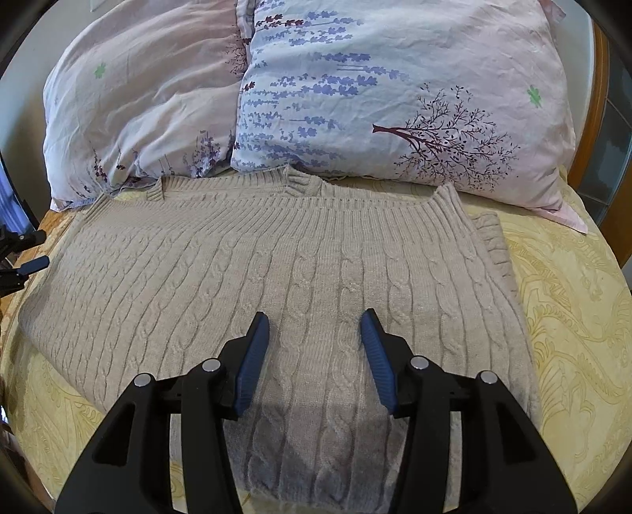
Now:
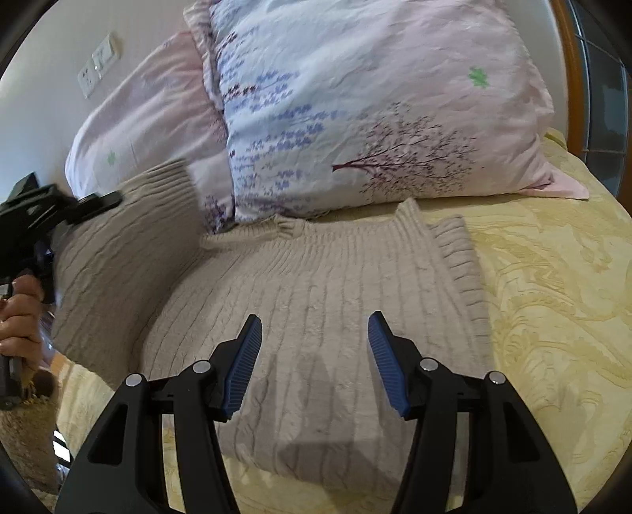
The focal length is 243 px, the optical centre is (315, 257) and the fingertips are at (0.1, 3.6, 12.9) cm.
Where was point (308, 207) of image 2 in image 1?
[328, 166]
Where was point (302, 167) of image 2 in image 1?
[338, 118]
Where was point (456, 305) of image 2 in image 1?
[510, 303]
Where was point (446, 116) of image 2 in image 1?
[501, 118]
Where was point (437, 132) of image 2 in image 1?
[490, 129]
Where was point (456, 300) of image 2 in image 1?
[509, 298]
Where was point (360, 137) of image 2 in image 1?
[415, 106]
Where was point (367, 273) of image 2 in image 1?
[409, 253]
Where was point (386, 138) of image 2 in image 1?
[440, 117]
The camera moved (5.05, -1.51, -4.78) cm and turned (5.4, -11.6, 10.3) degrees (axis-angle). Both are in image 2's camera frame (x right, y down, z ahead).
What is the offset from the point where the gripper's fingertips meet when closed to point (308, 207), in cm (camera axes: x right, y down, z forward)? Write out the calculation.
In image 1: (328, 166)
Lens distortion: small
Corrected for the turn = (328, 166) rotated by (-5.4, 11.6, -10.3) degrees = (363, 184)
Shift in x = 363 - 308 = 55 px
Pixels from centre = 363 - 315 = 48 px
Depth = (focal length * move right - pixels from centre * move ahead) / shift = (243 * 5.05 - 48 * (-4.78)) / 55 = (1227.15 - (-229.44)) / 55 = 1456.59 / 55 = 26.5 cm
Right of the camera = (x - centre x) * depth / focal length = (308 - 315) * 26.5 / 243 = -0.8 cm
Down from the camera = (y - centre y) * depth / focal length = (207 - 257) * 26.5 / 243 = -5.5 cm
From the fingertips = (right, down, depth) - fingertips = (-0.8, -5.5, 26.5) - (0.1, 3.6, 12.9) = (-0.9, -9.1, 13.6) cm
Would the fingertips close on that exact spot? no
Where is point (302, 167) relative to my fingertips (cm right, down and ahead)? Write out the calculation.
In image 1: (338, 118)
Lens distortion: large, but it has little effect on this depth
Corrected for the turn = (338, 118) rotated by (-5.4, 11.6, -10.3) degrees = (363, 137)
Shift in x = 363 - 302 = 61 px
Pixels from centre = 363 - 315 = 48 px
Depth = (focal length * move right - pixels from centre * move ahead) / shift = (243 * 5.05 - 48 * (-4.78)) / 61 = (1227.15 - (-229.44)) / 61 = 1456.59 / 61 = 23.9 cm
Right of the camera ~ -1.3 cm
Down from the camera ~ -9.2 cm
From the fingertips = (right, down, depth) - fingertips = (-1.3, -9.2, 23.9) - (0.1, 3.6, 12.9) = (-1.4, -12.8, 11.0) cm
Would the fingertips close on that exact spot? no
